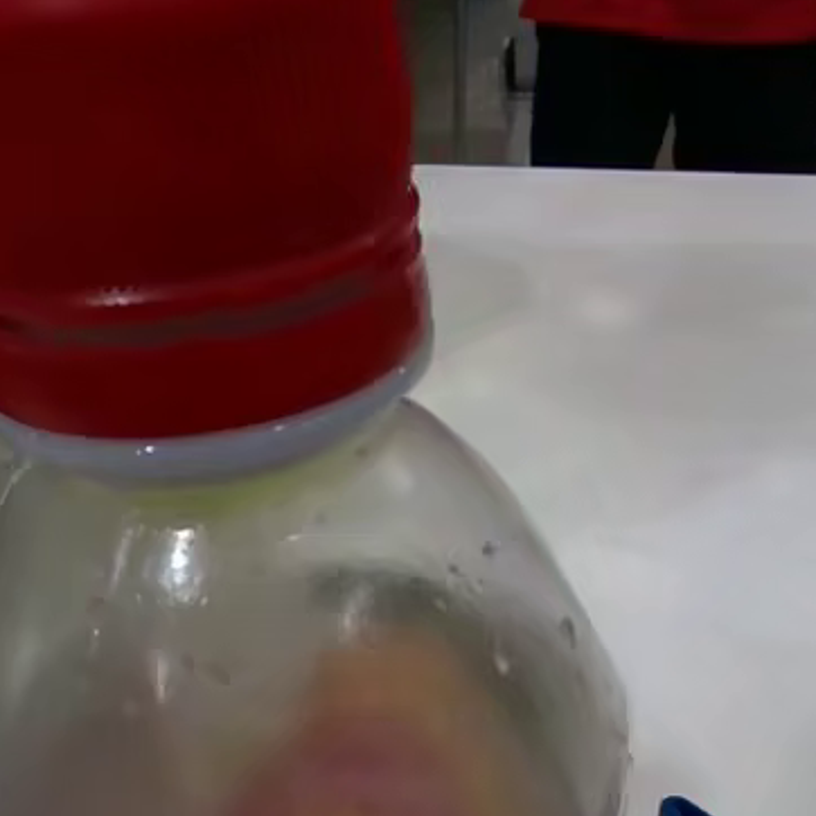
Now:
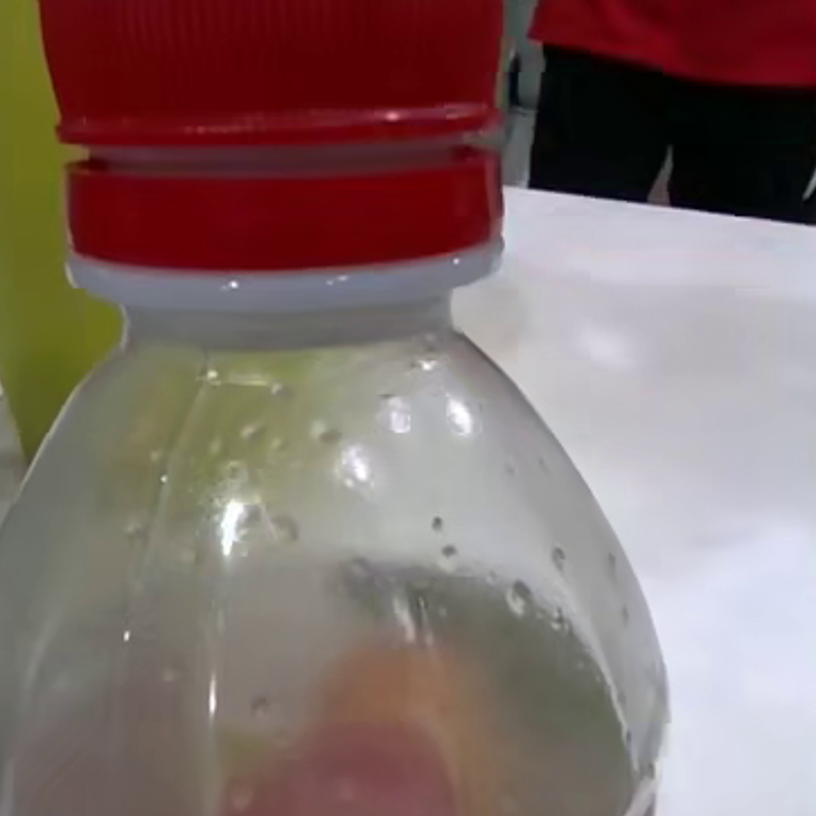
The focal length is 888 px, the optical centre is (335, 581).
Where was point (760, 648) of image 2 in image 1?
[761, 580]
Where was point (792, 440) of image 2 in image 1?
[791, 383]
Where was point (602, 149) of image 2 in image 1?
[602, 123]
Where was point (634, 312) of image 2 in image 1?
[632, 275]
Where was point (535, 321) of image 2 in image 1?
[533, 292]
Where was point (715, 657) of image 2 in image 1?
[716, 591]
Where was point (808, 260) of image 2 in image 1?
[807, 209]
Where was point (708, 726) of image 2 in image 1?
[710, 656]
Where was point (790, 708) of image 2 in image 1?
[791, 634]
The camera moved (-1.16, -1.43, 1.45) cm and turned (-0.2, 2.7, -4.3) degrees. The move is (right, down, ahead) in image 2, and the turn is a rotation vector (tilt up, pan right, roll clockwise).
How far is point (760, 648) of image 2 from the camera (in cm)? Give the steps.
Same point in image 1: (761, 580)
Lens distortion: small
With the camera's turn undone = (761, 580) rotated by (0.2, -2.7, 4.3) degrees = (710, 607)
Shift in x = 710 - 760 = -50 px
Pixels from centre = 710 - 335 = 375 px
Depth = (focal length · move right - pixels from centre · move ahead) / shift = (888 · (-1.16) - 375 · 1.45) / (-50) = (-1030.08 - 543.75) / (-50) = -1573.83 / (-50) = 31.5 cm
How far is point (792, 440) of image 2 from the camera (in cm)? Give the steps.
Same point in image 1: (791, 383)
Lens distortion: small
With the camera's turn undone = (791, 383) rotated by (0.2, -2.7, 4.3) degrees = (753, 417)
Shift in x = 753 - 792 = -39 px
Pixels from centre = 753 - 335 = 418 px
Depth = (focal length · move right - pixels from centre · move ahead) / shift = (888 · (-1.16) - 418 · 1.45) / (-39) = (-1030.08 - 606.1) / (-39) = -1636.18 / (-39) = 42.0 cm
